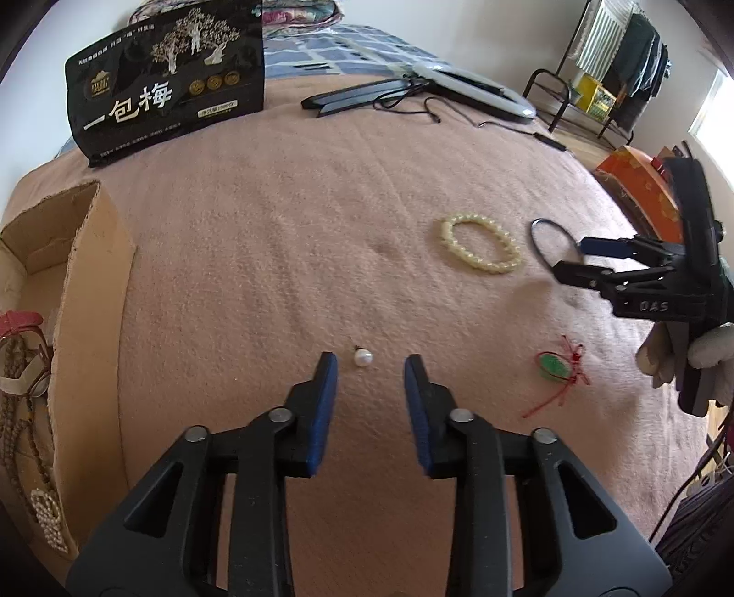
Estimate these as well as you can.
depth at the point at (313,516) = 3.8 inches
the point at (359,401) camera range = 5.1 inches
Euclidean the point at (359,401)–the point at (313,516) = 2.5 inches
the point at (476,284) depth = 7.0 inches
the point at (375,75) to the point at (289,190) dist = 15.1 inches
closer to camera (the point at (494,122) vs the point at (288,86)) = the point at (288,86)
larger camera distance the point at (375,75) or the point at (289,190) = the point at (375,75)
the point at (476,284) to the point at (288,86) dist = 13.7 inches
